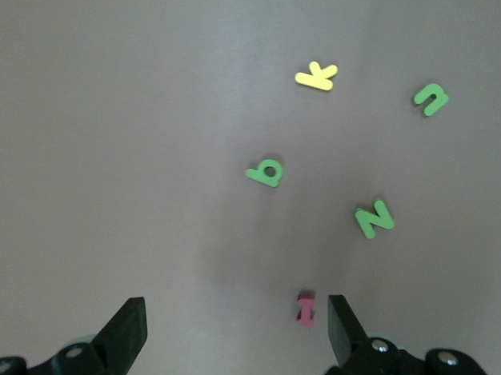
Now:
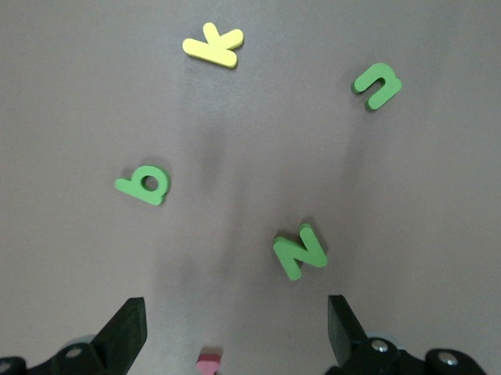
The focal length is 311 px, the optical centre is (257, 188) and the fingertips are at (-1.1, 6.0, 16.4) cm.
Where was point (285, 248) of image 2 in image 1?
[363, 215]
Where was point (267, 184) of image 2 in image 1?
[351, 170]
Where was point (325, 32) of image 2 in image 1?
[393, 63]
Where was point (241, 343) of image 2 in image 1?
[328, 287]
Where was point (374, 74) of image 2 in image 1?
[428, 91]
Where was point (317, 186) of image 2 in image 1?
[386, 171]
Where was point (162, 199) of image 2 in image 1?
[278, 182]
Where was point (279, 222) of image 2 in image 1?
[358, 197]
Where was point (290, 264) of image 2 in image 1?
[366, 226]
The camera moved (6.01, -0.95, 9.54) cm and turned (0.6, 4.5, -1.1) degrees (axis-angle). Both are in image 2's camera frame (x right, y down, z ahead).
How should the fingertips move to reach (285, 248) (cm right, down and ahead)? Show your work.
Same point in image 1: (363, 215)
Lens distortion: small
Corrected for the turn = (363, 215) rotated by (-0.6, -4.5, 1.1) degrees = (336, 219)
Parallax in x = 336 - 285 = 51 px
Pixels from centre = 336 - 257 = 79 px
Depth = (focal length * move right - pixels from centre * move ahead) / parallax = (311 * 6.01 - 79 * 9.54) / 51 = (1869.11 - 753.66) / 51 = 1115.45 / 51 = 21.9 cm
Right of the camera = (x - centre x) * depth / focal length = (285 - 257) * 21.9 / 311 = 2.0 cm
Down from the camera = (y - centre y) * depth / focal length = (248 - 188) * 21.9 / 311 = 4.2 cm
Offset = (right, down, depth) - fingertips = (2.0, 4.2, 21.9) - (-1.1, 6.0, 16.4) = (3.1, -1.8, 5.5) cm
Between the fingers? no
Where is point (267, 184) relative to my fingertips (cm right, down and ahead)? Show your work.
Same point in image 1: (351, 170)
Lens distortion: small
Corrected for the turn = (351, 170) rotated by (-0.6, -4.5, 1.1) degrees = (325, 175)
Parallax in x = 325 - 267 = 58 px
Pixels from centre = 325 - 257 = 68 px
Depth = (focal length * move right - pixels from centre * move ahead) / parallax = (311 * 6.01 - 68 * 9.54) / 58 = (1869.11 - 648.72) / 58 = 1220.39 / 58 = 21.0 cm
Right of the camera = (x - centre x) * depth / focal length = (267 - 257) * 21.0 / 311 = 0.7 cm
Down from the camera = (y - centre y) * depth / focal length = (184 - 188) * 21.0 / 311 = -0.3 cm
Offset = (right, down, depth) - fingertips = (0.7, -0.3, 21.0) - (-1.1, 6.0, 16.4) = (1.8, -6.3, 4.6) cm
Between the fingers? no
